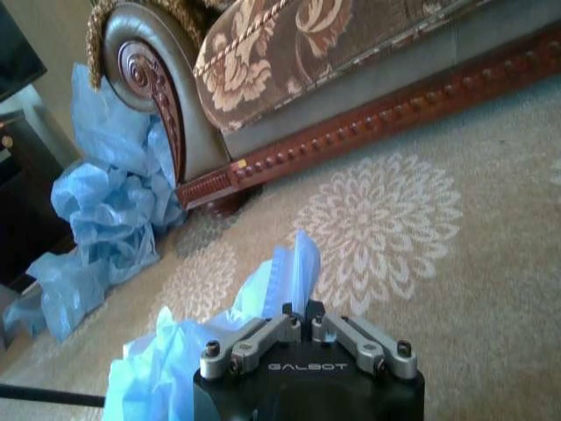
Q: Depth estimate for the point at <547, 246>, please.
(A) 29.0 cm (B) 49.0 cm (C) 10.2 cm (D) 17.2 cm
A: (B)
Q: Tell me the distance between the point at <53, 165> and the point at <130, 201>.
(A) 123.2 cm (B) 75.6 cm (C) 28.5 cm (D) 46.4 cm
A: (A)
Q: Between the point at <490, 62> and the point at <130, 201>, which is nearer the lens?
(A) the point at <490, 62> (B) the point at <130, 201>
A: (A)
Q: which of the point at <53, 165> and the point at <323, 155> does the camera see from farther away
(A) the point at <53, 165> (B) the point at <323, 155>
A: (A)
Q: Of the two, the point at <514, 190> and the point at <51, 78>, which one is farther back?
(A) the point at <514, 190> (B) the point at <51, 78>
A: (B)
